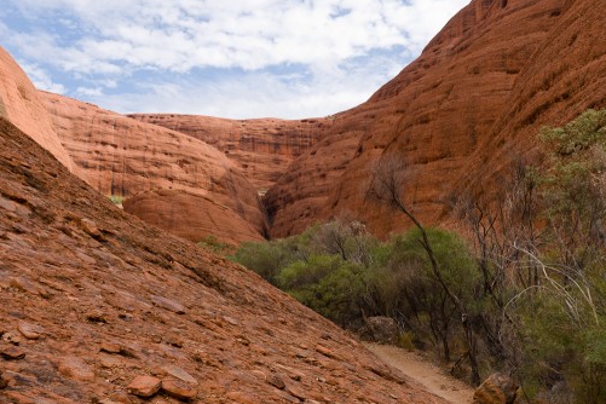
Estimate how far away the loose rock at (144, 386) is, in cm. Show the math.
Endpoints: (127, 386), (161, 386)
Physical size ≈ 20.2 cm
Apparent size = 161 - 127 = 34 px
Focal length ≈ 480 px
Distance = focal length * physical size / apparent size = 480 * 20.2 / 34 = 285.2 cm
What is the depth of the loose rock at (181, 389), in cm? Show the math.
Endpoints: (161, 383), (196, 396)
Physical size ≈ 24.1 cm
Apparent size = sqrt((196 - 161)^2 + (396 - 383)^2) = 37 px
Distance = focal length * physical size / apparent size = 480 * 24.1 / 37 = 312.6 cm
